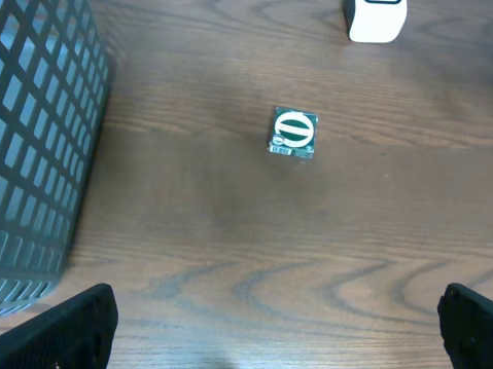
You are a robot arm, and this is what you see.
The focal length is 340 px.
| fingertip-to-teal packet seen at (291, 142) distance (centimetres) | 39.3 |
